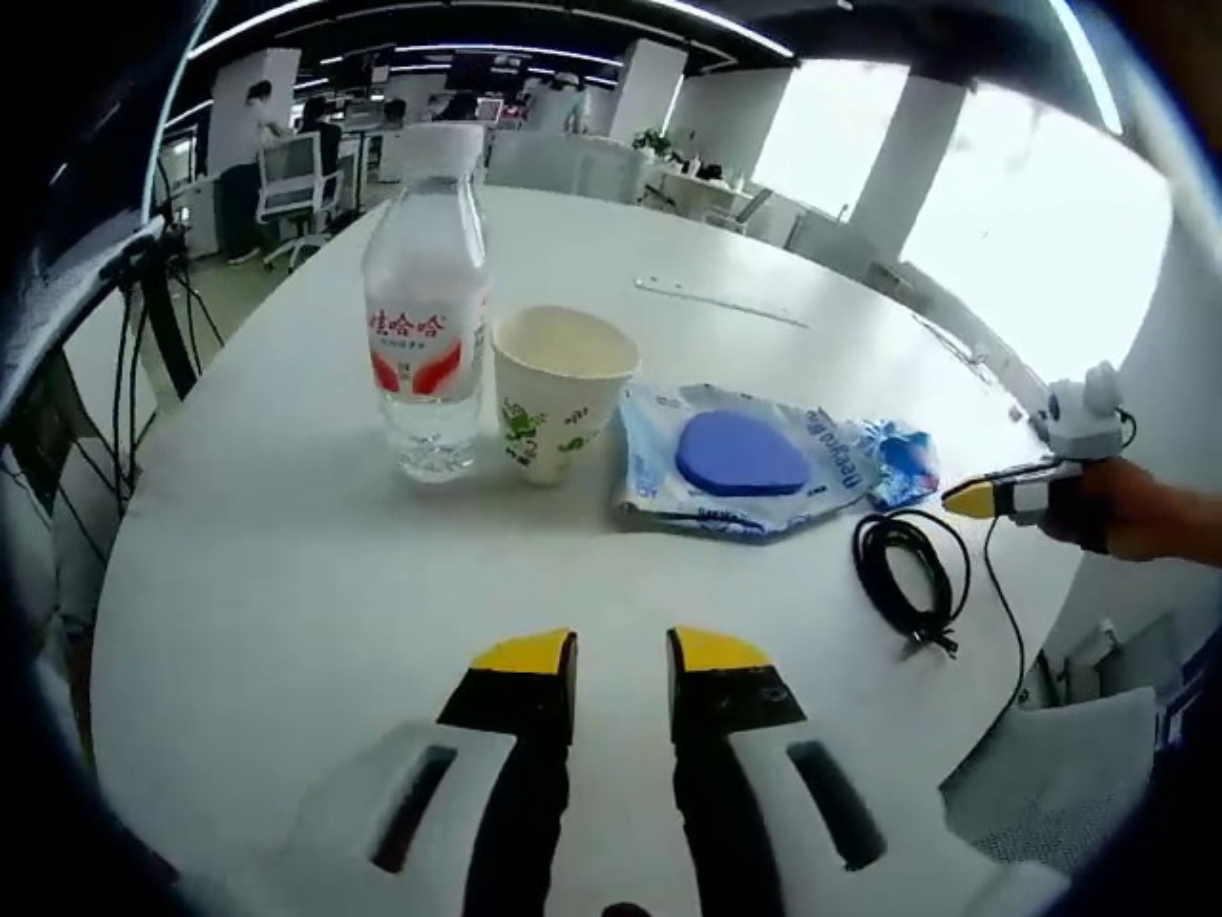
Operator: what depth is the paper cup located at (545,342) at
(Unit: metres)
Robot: 0.21 m
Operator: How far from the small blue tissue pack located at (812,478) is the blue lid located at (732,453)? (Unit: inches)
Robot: 3 in
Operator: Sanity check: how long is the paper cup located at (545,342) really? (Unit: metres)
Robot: 0.09 m
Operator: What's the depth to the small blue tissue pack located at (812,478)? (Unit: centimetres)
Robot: 28 cm
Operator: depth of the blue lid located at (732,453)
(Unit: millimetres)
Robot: 269 mm
